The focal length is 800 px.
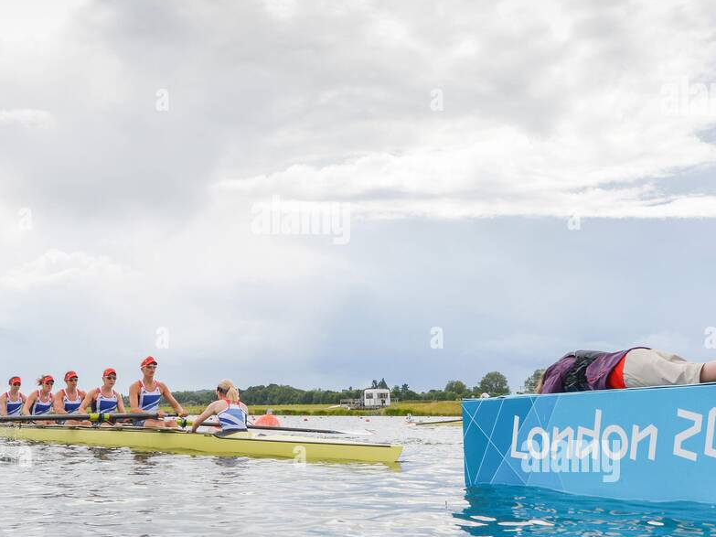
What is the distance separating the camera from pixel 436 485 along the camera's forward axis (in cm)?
1186

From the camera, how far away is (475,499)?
389 inches

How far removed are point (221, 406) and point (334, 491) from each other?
25.1ft

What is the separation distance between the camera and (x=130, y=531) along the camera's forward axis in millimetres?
7709

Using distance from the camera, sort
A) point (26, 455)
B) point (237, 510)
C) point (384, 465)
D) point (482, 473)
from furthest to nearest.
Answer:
point (26, 455), point (384, 465), point (482, 473), point (237, 510)

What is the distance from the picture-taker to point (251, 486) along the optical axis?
38.8 ft

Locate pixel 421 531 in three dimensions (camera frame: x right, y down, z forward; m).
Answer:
(0.59, 2.50, 7.69)

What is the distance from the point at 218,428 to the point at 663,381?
37.9 ft

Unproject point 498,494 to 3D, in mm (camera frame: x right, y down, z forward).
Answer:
(1728, 2789, 10039)

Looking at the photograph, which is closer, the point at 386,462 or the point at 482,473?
the point at 482,473

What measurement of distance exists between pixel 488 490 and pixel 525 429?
990 mm

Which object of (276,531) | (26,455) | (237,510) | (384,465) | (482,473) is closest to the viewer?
(276,531)

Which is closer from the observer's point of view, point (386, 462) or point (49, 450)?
point (386, 462)

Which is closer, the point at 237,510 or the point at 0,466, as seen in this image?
the point at 237,510

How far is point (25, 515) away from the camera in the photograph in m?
8.78

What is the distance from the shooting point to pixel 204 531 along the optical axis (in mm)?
7677

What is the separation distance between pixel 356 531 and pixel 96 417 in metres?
14.3

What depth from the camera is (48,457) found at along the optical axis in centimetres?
1769

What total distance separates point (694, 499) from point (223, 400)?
1230 centimetres

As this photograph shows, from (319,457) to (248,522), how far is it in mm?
7277

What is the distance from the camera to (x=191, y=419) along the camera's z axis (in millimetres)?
19036

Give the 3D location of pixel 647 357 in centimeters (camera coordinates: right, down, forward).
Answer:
(315, 96, 897)

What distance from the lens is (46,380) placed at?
2639 centimetres
